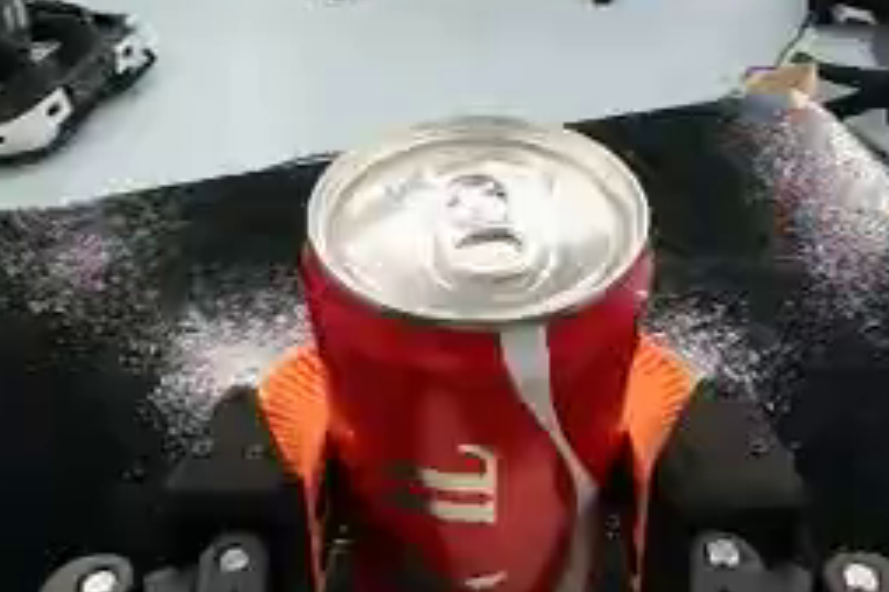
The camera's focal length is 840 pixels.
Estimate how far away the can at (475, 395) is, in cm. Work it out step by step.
Real span ≈ 4.8 cm
Edge pixels: (330, 395), (624, 395)
Span in the image = 624 - 330 = 294 px
Distance = focal length · real span / span in the image = 840 · 4.8 / 294 = 13.7 cm
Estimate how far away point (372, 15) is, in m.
2.59
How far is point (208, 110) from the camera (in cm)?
210.4
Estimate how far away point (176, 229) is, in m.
0.40
